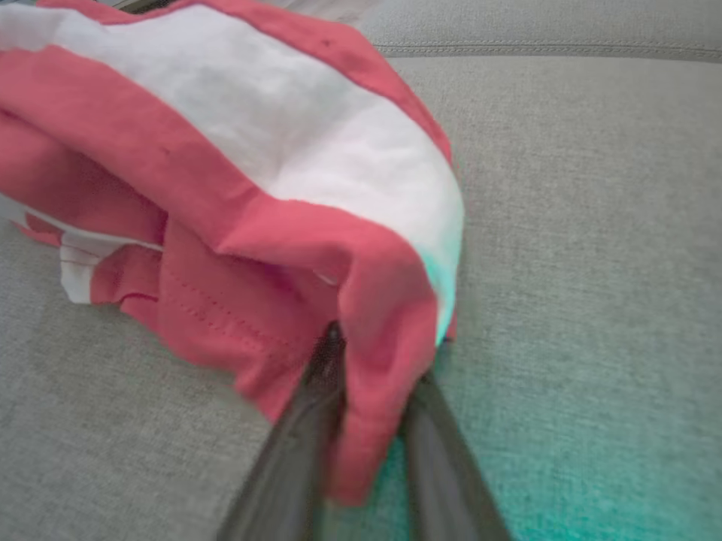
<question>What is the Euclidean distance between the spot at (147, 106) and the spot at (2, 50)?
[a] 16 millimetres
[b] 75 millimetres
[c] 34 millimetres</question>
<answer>b</answer>
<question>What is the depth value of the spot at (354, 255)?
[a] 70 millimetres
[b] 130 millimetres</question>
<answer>a</answer>
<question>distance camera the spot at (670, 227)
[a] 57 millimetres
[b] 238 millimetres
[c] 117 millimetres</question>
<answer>c</answer>
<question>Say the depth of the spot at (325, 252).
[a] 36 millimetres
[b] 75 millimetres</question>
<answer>b</answer>
